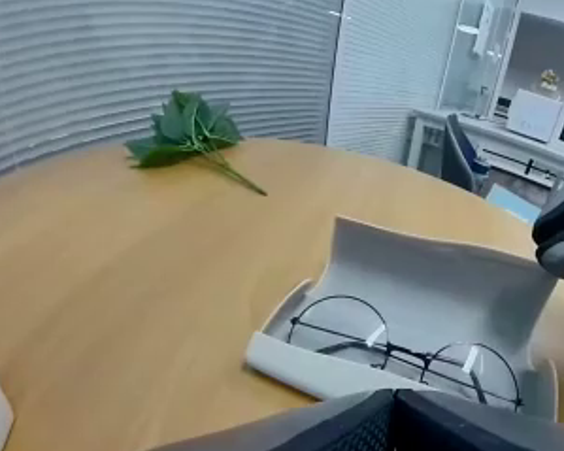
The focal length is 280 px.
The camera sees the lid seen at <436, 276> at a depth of 16.9 cm.
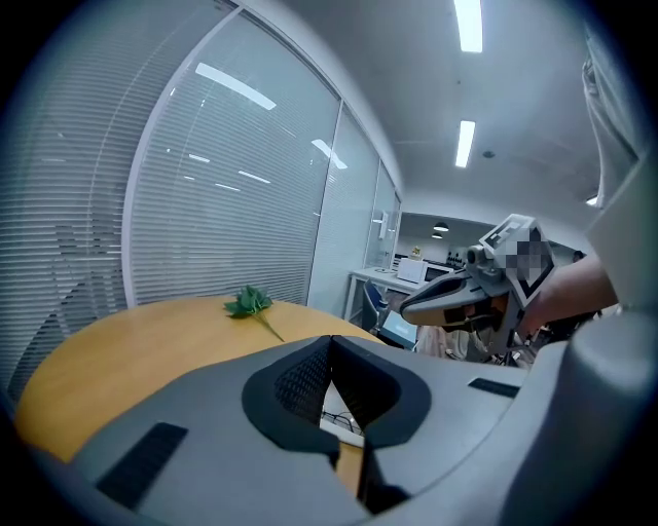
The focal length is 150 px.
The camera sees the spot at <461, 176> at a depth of 319.3 cm.
